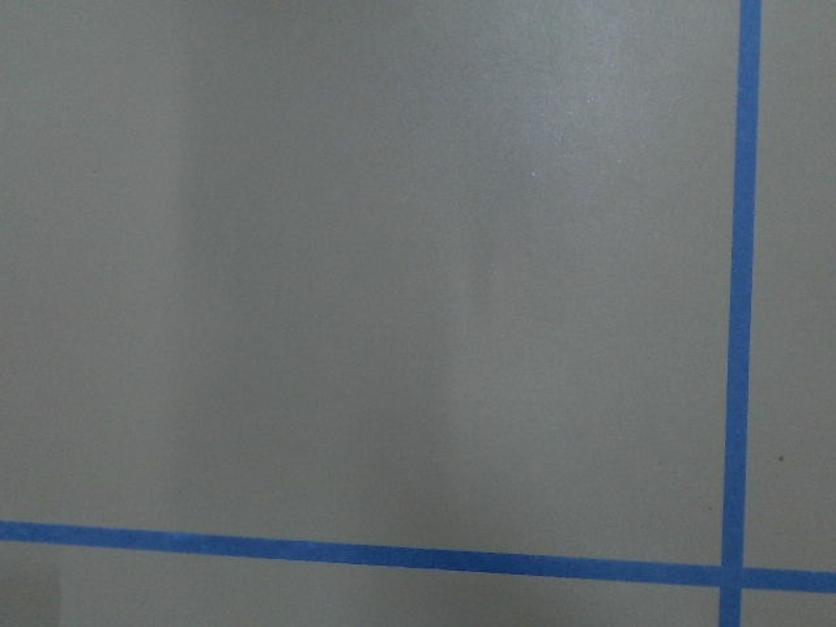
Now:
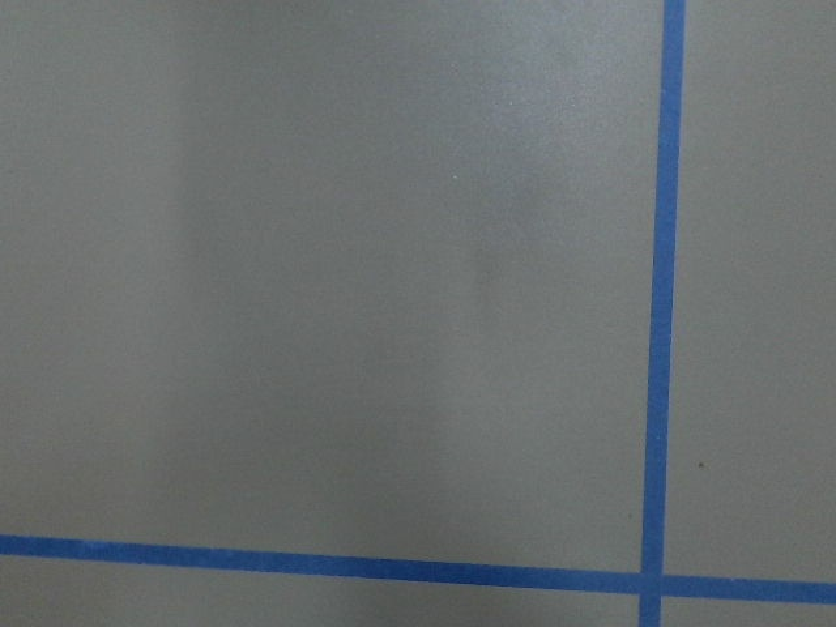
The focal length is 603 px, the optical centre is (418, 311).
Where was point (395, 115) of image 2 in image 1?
[471, 114]
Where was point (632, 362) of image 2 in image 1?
[711, 357]
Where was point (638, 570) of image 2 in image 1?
[718, 562]
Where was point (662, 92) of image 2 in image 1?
[739, 88]
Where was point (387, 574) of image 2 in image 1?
[468, 566]
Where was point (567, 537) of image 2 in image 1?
[647, 530]
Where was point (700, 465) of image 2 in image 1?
[781, 459]
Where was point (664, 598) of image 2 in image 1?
[744, 591]
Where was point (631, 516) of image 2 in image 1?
[711, 510]
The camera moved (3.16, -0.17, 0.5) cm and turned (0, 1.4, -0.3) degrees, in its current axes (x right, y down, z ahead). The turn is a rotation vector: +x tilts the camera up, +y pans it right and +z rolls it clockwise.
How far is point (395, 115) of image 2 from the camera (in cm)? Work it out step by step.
In image 1: (471, 114)
Lens distortion: small
Without the rotation = (471, 114) rotated by (0, -1.4, 0.3) degrees = (457, 115)
Disparity in x = 457 - 395 = 62 px
Pixels from centre = 457 - 418 = 39 px
Depth = (focal length * move right - pixels from centre * move ahead) / disparity = (603 * 3.16 - 39 * 0.5) / 62 = (1905.48 - 19.5) / 62 = 1885.98 / 62 = 30.4 cm
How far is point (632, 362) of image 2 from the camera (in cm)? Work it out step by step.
In image 1: (711, 357)
Lens distortion: small
Without the rotation = (711, 357) rotated by (0, -1.4, 0.3) degrees = (693, 358)
Disparity in x = 693 - 632 = 61 px
Pixels from centre = 693 - 418 = 275 px
Depth = (focal length * move right - pixels from centre * move ahead) / disparity = (603 * 3.16 - 275 * 0.5) / 61 = (1905.48 - 137.5) / 61 = 1767.98 / 61 = 29.0 cm
